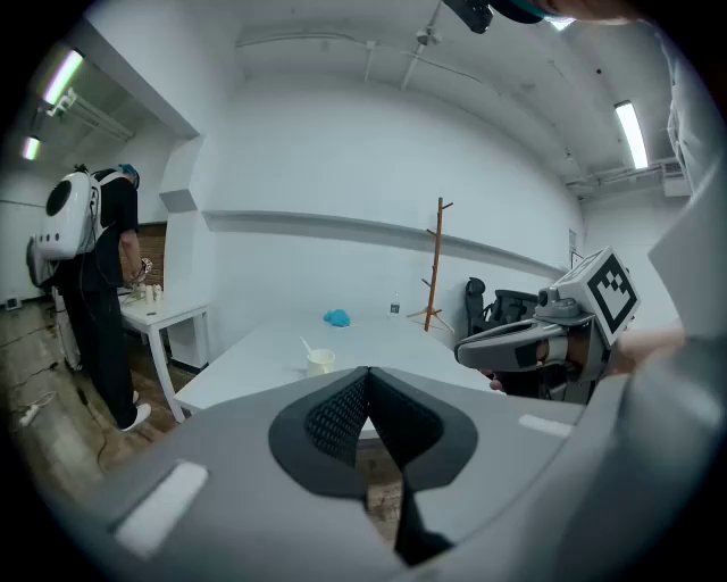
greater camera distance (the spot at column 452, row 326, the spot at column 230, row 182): the spot at column 452, row 326
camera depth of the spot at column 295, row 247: 1.28 m
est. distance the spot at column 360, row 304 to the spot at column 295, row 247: 0.70 m
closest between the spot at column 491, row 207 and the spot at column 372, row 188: the spot at column 372, row 188
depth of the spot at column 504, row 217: 1.44 m
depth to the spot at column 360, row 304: 1.41 m
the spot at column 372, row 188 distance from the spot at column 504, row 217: 1.44 m
